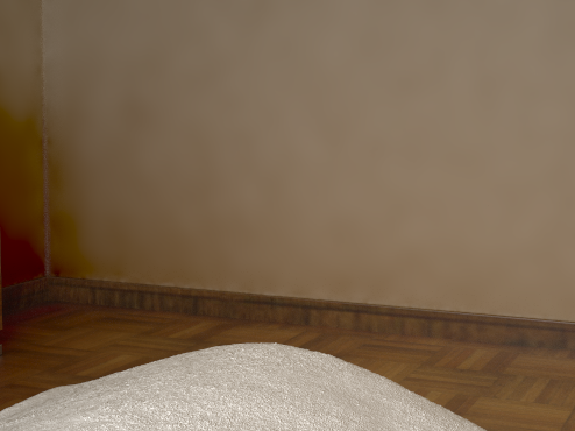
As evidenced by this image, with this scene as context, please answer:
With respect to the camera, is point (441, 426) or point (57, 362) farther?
point (57, 362)

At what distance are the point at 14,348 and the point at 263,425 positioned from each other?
252 centimetres

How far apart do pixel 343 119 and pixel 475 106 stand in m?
0.48

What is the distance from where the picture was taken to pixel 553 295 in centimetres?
340

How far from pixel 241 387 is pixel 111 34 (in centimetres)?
301

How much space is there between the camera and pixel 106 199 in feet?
13.5

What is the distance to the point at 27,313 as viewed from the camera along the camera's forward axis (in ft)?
13.1

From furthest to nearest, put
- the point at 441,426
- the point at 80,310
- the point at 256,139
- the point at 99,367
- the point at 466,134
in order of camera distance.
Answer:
the point at 80,310 → the point at 256,139 → the point at 466,134 → the point at 99,367 → the point at 441,426

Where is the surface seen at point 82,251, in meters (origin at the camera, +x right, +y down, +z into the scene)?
(-0.82, 0.14, 4.18)

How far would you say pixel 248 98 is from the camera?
3795mm

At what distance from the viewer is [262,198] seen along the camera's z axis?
150 inches

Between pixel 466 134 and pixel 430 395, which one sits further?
pixel 466 134

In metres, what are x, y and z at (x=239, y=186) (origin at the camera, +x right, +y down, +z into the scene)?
(-0.18, -0.11, 3.85)

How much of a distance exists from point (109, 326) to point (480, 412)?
156 centimetres

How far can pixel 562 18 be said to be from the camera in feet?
10.8

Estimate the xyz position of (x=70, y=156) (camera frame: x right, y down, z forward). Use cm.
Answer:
(-86, -24, 416)

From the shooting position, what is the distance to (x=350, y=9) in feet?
11.8

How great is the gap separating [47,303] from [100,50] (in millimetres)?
1034

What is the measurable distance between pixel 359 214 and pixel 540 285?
0.69 metres

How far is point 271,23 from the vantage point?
3.72 metres

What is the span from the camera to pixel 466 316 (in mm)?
3528

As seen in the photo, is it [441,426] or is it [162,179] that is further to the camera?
[162,179]

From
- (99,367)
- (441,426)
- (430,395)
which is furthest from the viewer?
(99,367)
